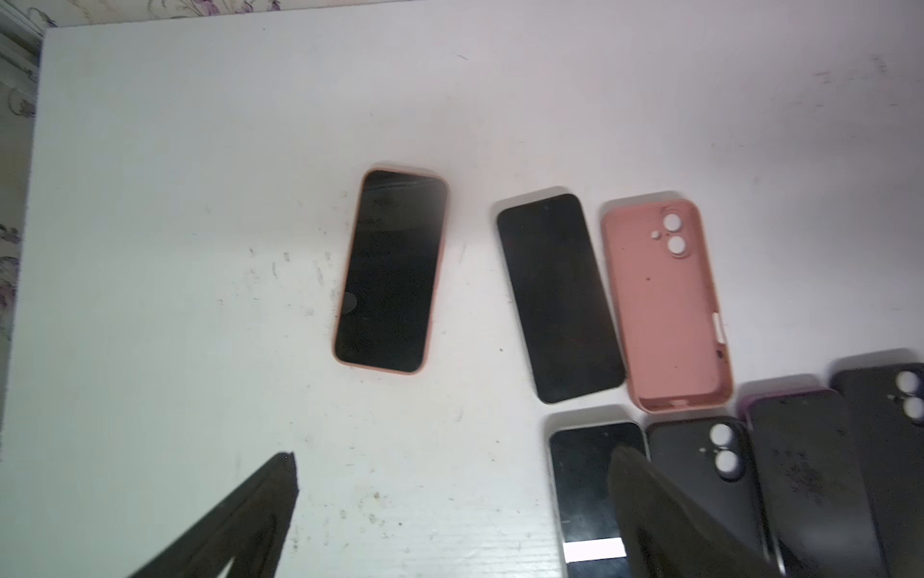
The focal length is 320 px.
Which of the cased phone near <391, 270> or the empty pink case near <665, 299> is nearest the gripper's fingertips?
cased phone
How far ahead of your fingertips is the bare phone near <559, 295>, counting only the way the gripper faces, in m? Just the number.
0.160
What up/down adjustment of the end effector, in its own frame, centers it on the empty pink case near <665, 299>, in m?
down 0.037
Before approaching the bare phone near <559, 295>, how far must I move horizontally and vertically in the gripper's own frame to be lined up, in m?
right 0.081; down 0.032
